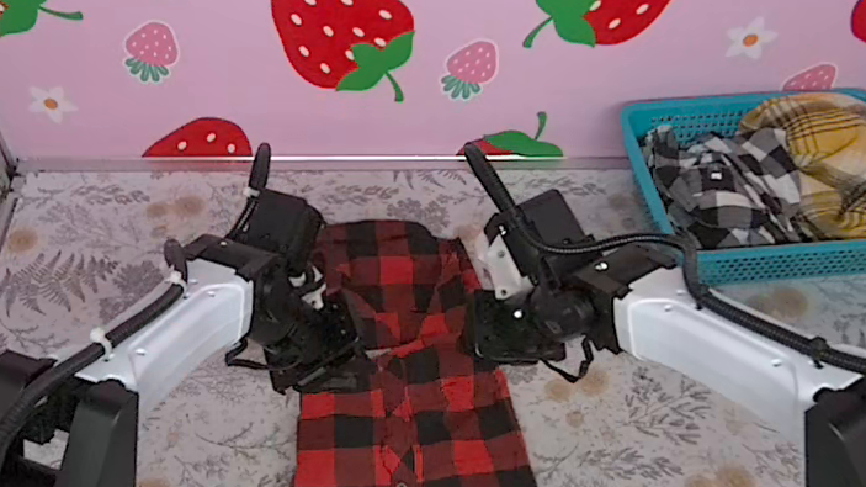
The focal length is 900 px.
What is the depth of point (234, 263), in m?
0.697
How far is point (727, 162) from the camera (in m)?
1.118
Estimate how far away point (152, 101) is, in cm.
118.3
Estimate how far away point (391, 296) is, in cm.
107.8
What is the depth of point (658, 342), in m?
0.644
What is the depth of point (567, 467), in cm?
95.5
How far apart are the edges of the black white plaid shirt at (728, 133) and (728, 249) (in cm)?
17.9
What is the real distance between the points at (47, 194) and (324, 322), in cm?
55.5
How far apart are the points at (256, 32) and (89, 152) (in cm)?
32.1
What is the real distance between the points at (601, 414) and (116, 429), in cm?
63.4
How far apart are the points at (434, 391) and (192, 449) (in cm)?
26.9
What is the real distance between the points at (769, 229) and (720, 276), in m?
0.078
